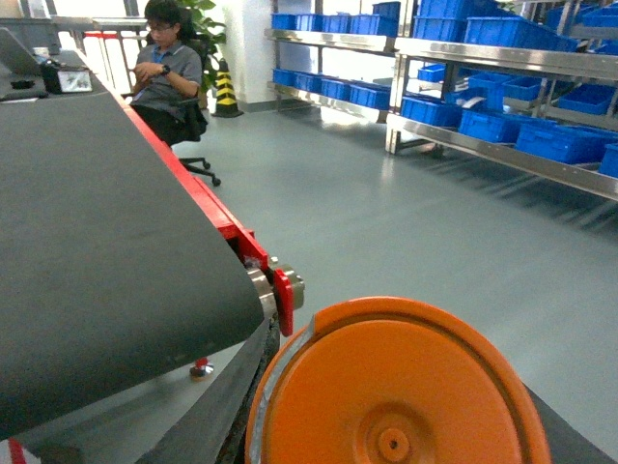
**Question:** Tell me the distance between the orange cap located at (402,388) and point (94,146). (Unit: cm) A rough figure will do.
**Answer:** 106

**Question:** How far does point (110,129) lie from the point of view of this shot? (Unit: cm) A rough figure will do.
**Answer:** 106

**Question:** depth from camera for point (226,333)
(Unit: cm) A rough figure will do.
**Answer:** 47

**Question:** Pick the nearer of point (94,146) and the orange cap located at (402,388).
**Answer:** orange cap located at (402,388)

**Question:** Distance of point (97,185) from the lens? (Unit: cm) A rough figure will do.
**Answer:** 74

